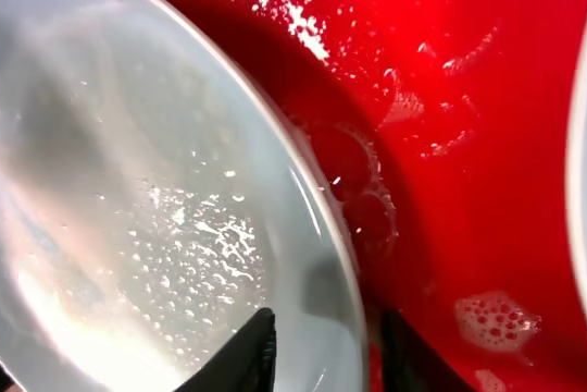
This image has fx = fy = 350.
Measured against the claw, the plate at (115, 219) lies left.
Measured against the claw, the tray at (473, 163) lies right.
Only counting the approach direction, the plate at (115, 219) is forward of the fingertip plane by 33 millimeters.
